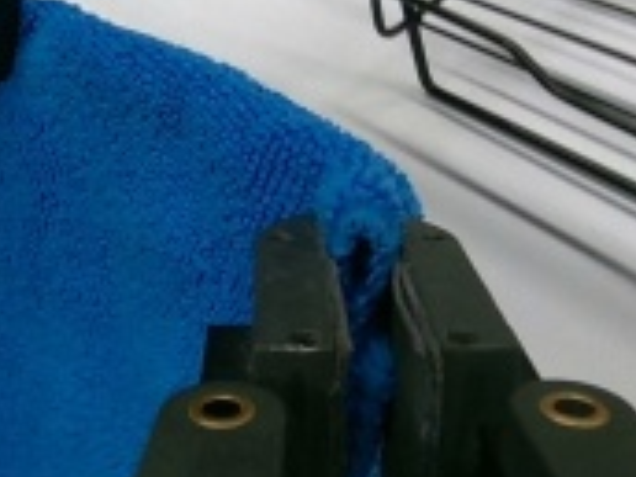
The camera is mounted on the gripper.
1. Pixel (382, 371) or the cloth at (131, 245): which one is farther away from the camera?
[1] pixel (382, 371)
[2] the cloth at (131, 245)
2
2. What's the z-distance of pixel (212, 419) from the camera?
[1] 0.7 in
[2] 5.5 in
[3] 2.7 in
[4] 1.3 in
3
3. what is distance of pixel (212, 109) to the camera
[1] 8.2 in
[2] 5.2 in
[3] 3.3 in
2
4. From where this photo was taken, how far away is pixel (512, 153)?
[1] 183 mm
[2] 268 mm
2
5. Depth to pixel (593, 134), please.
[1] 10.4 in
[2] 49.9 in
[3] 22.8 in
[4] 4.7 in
1
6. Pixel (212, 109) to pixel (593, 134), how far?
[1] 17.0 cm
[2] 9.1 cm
1
